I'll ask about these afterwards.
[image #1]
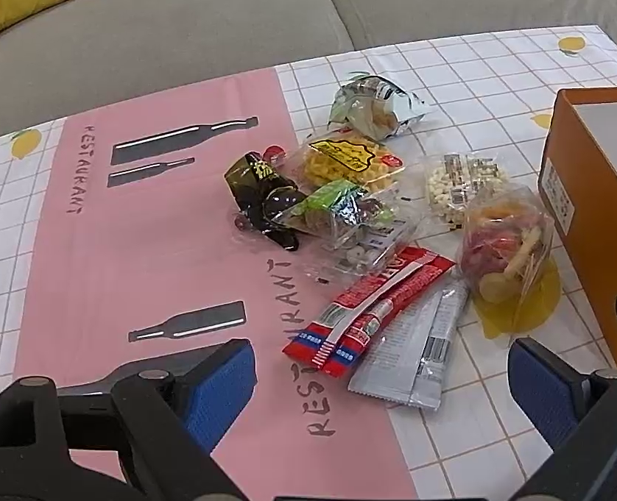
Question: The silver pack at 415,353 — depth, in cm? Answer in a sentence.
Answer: The silver pack at 415,353 lies at roughly 38.4 cm from the camera.

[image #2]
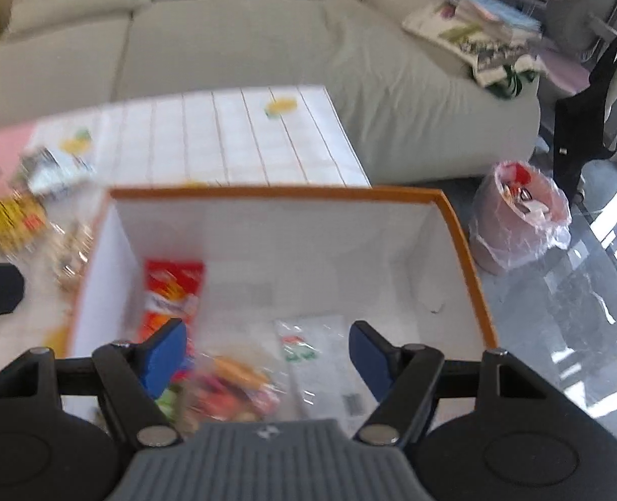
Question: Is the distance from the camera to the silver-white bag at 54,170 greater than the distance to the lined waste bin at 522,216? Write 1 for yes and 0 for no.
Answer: 0

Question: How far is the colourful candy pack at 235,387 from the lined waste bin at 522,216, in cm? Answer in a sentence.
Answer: The distance of the colourful candy pack at 235,387 from the lined waste bin at 522,216 is about 74.5 cm.

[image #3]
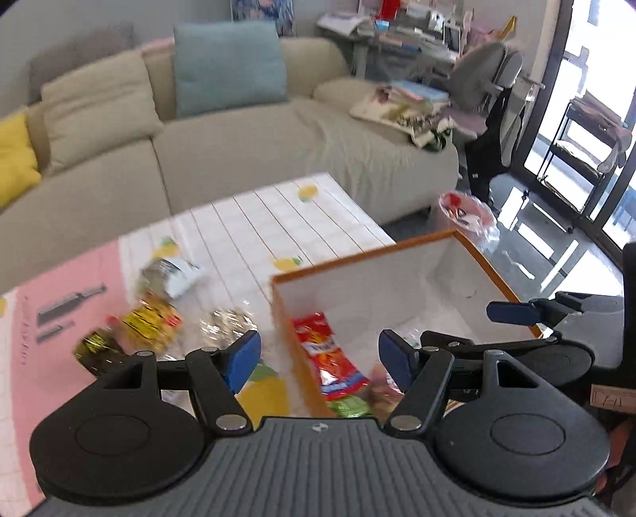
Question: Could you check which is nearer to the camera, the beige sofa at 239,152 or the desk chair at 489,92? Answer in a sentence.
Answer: Between the beige sofa at 239,152 and the desk chair at 489,92, the one more in the foreground is the beige sofa.

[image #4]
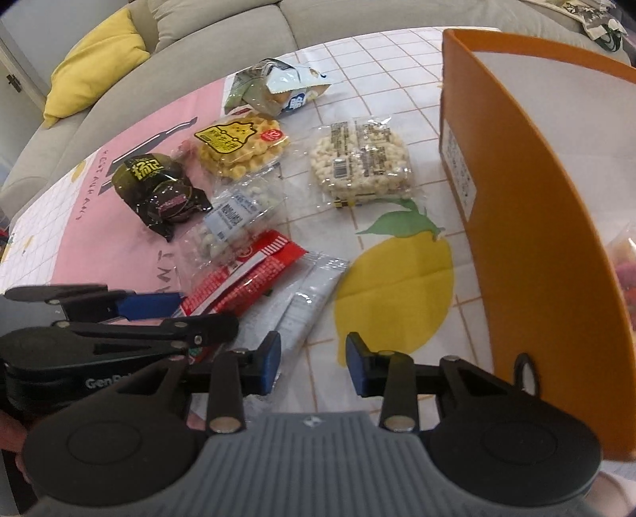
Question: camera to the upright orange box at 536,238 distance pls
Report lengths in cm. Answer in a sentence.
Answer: From where the picture was taken, the upright orange box at 536,238 is about 8.9 cm away.

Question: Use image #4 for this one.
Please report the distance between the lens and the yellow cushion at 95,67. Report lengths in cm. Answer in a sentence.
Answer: From where the picture was taken, the yellow cushion at 95,67 is about 61.1 cm away.

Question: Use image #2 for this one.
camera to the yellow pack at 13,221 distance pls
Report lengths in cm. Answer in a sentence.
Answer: The distance between the lens and the yellow pack at 13,221 is 34.6 cm.

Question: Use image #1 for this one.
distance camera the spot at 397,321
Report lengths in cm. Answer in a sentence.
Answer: The distance from the camera to the spot at 397,321 is 40.6 cm.

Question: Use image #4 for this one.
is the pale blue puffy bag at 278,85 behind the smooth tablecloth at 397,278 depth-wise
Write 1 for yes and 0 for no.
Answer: 1

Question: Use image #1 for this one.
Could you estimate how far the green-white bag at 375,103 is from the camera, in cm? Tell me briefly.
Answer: The green-white bag at 375,103 sits 52.2 cm from the camera.

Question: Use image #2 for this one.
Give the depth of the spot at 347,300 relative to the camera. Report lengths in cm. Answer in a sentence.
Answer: The estimated depth of the spot at 347,300 from the camera is 38.2 cm.

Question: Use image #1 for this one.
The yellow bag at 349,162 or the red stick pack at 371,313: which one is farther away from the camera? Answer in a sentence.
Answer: Of the pair the yellow bag at 349,162 and the red stick pack at 371,313, the one farther out is the yellow bag.

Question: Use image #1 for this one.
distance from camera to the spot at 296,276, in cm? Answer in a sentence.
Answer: The camera sees the spot at 296,276 at a depth of 46.2 cm.

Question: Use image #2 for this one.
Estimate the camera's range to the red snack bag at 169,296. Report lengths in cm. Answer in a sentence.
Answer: The red snack bag at 169,296 has a depth from the camera of 34.3 cm.

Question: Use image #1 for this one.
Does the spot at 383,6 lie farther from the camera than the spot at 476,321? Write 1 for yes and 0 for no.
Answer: 1

